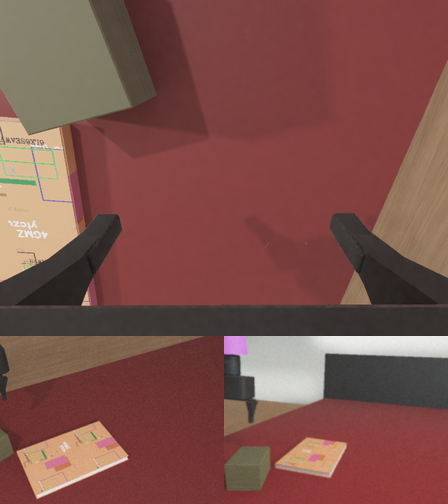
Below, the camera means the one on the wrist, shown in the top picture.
the box L-R distance from jaws - Left by 78 millimeters
the book from gripper fingertips - 183 millimeters
the box depth along approach from the gripper tips - 46 millimeters
